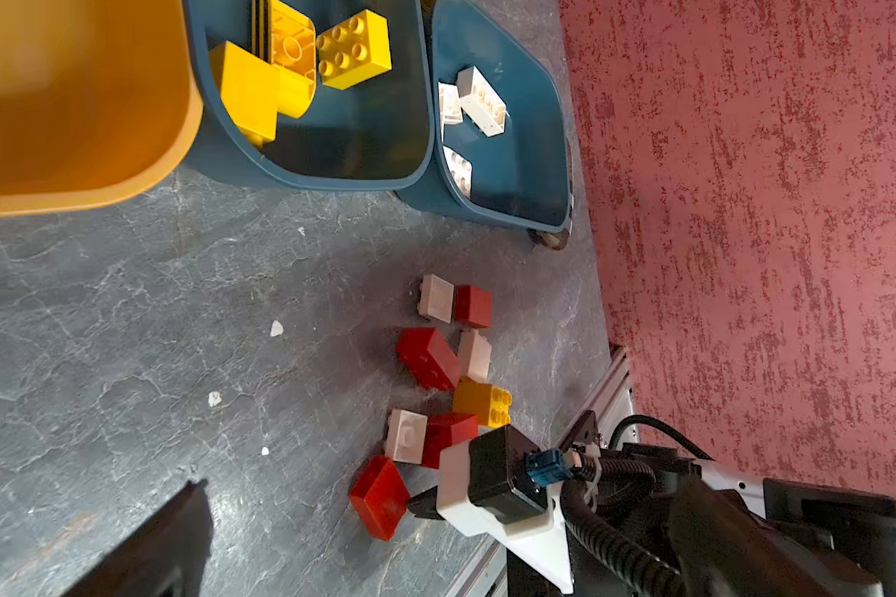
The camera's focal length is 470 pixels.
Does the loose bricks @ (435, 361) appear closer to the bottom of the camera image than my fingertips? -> No.
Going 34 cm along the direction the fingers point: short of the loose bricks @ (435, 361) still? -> No.
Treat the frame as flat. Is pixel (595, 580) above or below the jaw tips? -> Below.
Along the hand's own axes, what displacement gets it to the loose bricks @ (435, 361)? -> 0.2 cm to the left, then 14.7 cm down, then 21.4 cm forward.
